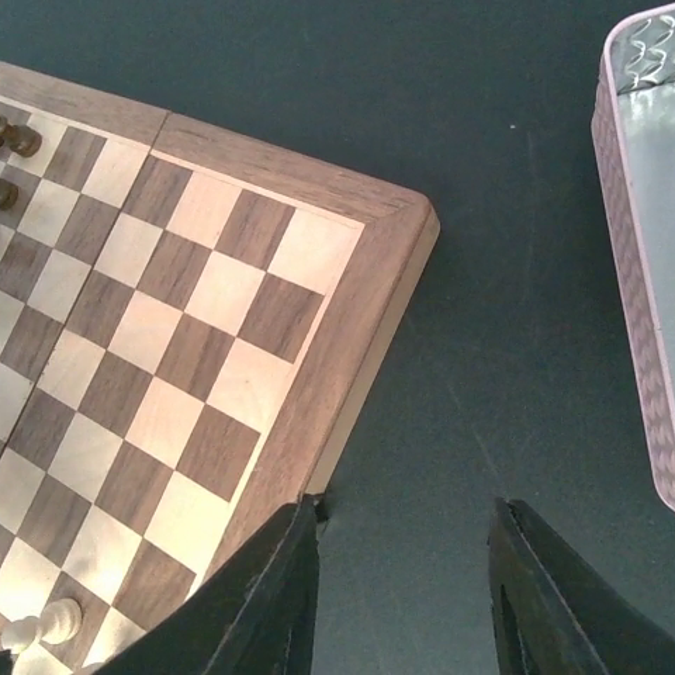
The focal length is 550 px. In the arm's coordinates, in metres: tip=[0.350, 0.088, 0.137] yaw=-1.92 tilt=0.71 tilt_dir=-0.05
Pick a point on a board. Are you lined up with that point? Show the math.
Board: at (165, 343)
Going straight down, the gripper lands at: (481, 493)
Error right in the picture ≈ -0.133 m
Error up in the picture ≈ 0.062 m
Picture right, in the arm's axes = (cos(yaw), sin(yaw)) = (cos(-1.92), sin(-1.92)) = (-0.342, -0.940)
Picture up, in the arm's axes = (-sin(yaw), cos(yaw)) = (0.940, -0.342)
Move = error right · picture right + error up · picture up = -0.133 · (-0.342, -0.940) + 0.062 · (0.940, -0.342) = (0.104, 0.104) m
New position = tip + move = (0.350, 0.088) + (0.104, 0.104) = (0.454, 0.192) m
Length of the move = √(0.104² + 0.104²) = 0.147 m
Lined up (within 0.02 m)? 0.147 ≥ 0.02, so no
